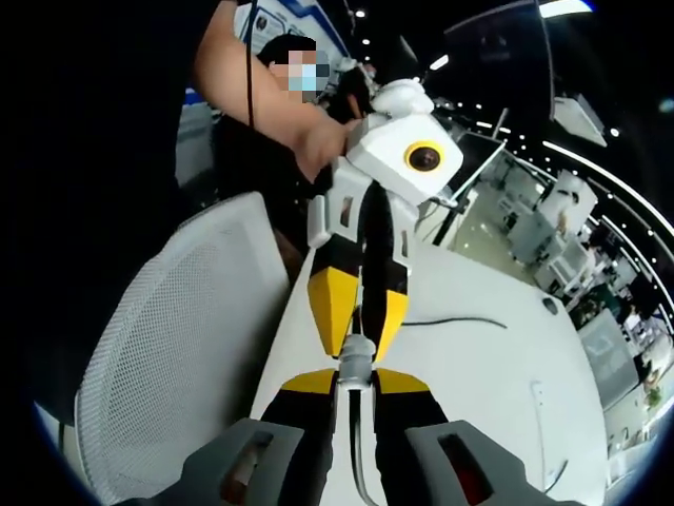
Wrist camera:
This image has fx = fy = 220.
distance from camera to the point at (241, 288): 304 millimeters
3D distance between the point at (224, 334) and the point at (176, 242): 139 millimeters
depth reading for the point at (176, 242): 196 millimeters
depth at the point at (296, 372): 274 millimeters
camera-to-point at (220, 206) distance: 256 millimeters
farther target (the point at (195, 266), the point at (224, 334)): the point at (224, 334)
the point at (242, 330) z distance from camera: 291 millimeters
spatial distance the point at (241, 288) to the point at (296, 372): 146 millimeters
